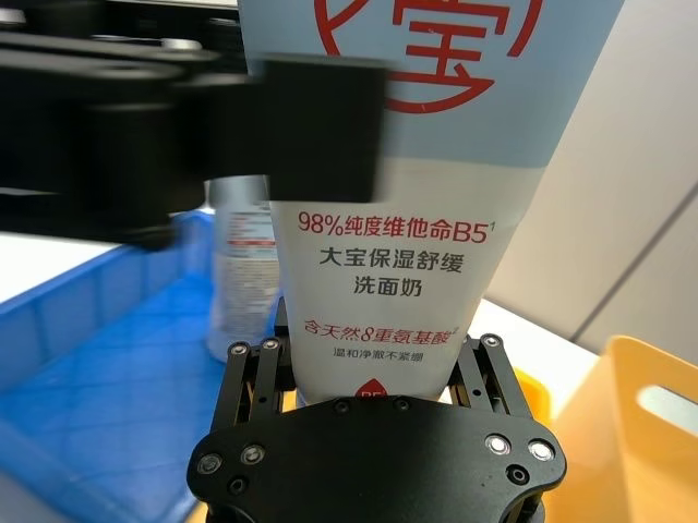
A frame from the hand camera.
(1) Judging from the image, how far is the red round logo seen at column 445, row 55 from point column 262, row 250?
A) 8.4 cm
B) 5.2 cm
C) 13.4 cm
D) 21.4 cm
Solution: D
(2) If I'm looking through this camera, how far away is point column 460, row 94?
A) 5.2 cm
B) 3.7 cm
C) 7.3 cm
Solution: C
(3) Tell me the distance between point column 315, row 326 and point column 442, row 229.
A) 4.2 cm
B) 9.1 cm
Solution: A
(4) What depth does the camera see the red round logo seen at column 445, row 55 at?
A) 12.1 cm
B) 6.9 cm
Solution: B
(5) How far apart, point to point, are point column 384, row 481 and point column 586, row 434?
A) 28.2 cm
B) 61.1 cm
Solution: A
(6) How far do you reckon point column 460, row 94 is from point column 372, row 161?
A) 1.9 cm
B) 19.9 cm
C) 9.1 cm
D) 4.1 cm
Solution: A
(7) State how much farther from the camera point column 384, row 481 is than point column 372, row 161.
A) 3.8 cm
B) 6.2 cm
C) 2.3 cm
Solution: C
